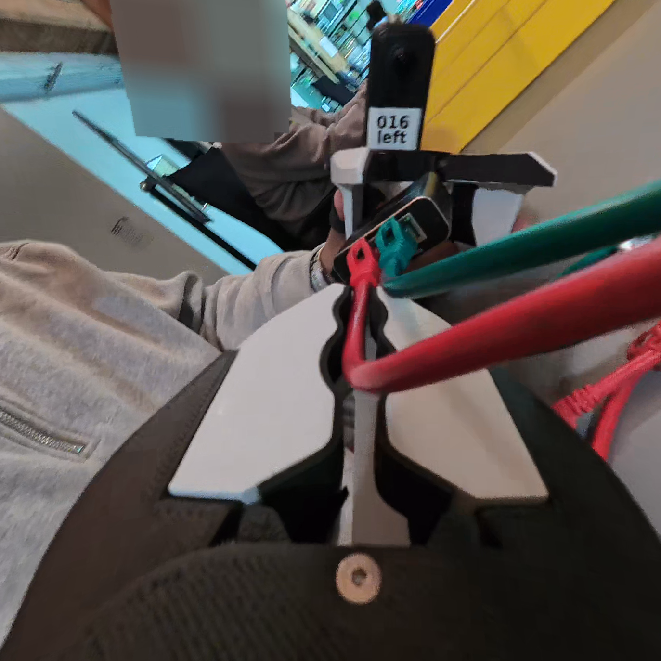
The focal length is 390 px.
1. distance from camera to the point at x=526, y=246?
Estimated at 54 millimetres.
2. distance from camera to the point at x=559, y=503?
Estimated at 63 millimetres.
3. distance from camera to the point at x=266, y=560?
Estimated at 55 millimetres.
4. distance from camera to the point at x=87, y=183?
Estimated at 3772 millimetres.
